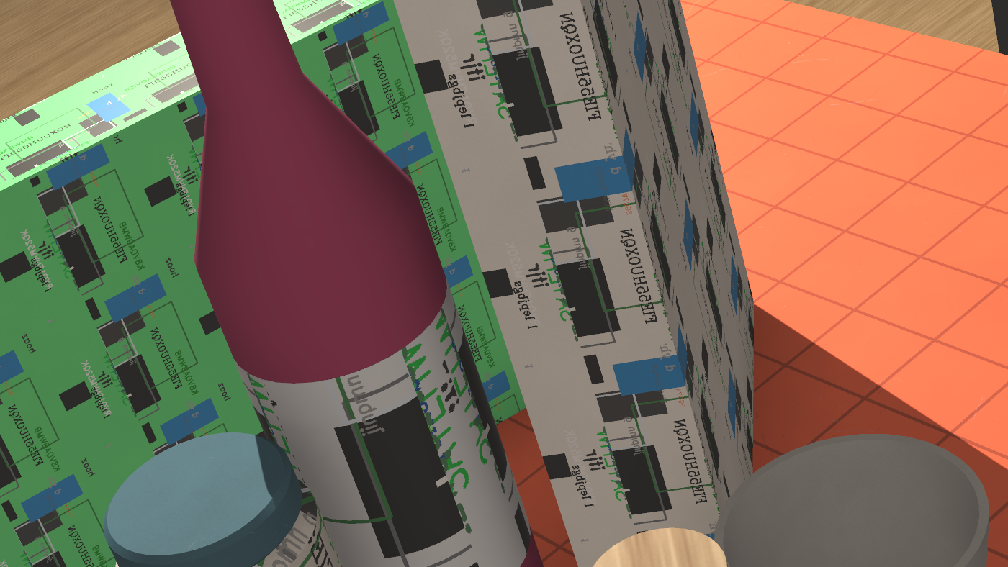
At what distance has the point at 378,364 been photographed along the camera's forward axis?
0.679m

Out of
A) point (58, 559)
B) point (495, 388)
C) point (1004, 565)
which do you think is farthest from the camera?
point (495, 388)

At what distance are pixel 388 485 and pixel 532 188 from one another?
118 mm

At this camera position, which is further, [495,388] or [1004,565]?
[495,388]

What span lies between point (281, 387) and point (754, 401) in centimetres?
24.5

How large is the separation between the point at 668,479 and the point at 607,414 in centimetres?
3.4

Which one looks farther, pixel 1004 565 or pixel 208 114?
pixel 1004 565

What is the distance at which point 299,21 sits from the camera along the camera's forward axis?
2.591ft

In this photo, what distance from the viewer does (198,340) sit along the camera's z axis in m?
0.801

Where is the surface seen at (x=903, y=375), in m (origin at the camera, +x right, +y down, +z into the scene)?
(0.160, 0.037, 0.846)

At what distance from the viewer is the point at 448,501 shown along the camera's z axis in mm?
714

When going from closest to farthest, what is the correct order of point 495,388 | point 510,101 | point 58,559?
1. point 510,101
2. point 58,559
3. point 495,388

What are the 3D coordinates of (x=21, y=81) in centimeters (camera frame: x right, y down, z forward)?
(-81.9, -34.3, 359.3)

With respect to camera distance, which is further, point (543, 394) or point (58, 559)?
point (58, 559)

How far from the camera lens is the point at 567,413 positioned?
2.305ft

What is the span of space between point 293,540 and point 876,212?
1.255ft

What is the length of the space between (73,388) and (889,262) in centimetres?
35.3

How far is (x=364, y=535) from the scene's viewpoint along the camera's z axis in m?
0.716

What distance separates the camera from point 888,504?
27.91 inches

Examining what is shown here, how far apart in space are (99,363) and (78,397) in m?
0.015

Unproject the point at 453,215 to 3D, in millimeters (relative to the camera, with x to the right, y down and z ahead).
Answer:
(-20, -27, 839)

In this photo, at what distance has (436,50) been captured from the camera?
629 millimetres

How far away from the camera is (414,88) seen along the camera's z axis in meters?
0.808
